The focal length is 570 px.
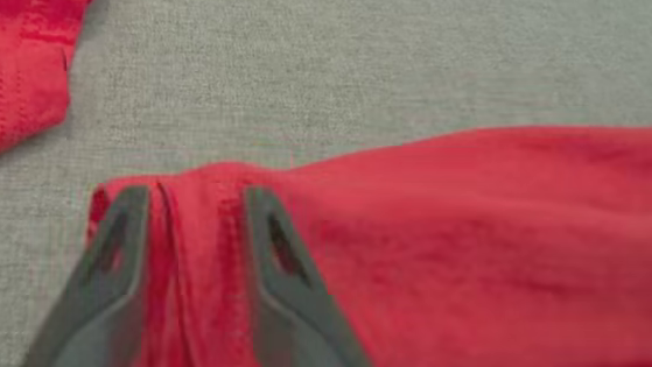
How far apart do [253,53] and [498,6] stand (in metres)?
0.123

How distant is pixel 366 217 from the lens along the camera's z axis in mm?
137

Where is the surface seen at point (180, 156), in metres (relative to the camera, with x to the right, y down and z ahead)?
(-0.042, -0.008, 0.162)

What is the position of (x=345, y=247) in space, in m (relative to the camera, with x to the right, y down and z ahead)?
(0.004, 0.014, 0.134)

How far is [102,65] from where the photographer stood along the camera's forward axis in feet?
0.583

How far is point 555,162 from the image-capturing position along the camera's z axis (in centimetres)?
19.0

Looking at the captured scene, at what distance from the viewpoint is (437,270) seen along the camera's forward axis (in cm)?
14.1

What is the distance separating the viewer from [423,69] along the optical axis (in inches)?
8.77

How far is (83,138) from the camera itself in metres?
0.156

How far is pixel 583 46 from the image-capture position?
10.39 inches

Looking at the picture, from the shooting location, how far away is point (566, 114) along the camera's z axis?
226mm

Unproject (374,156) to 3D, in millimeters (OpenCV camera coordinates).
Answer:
(13, -8, 174)

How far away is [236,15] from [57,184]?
10.4 cm

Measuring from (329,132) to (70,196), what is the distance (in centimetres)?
8.3

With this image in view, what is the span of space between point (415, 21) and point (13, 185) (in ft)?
0.562

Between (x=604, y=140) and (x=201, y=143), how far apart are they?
121 millimetres

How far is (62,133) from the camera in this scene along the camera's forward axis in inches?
6.09

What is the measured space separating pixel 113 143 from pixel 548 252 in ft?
0.377
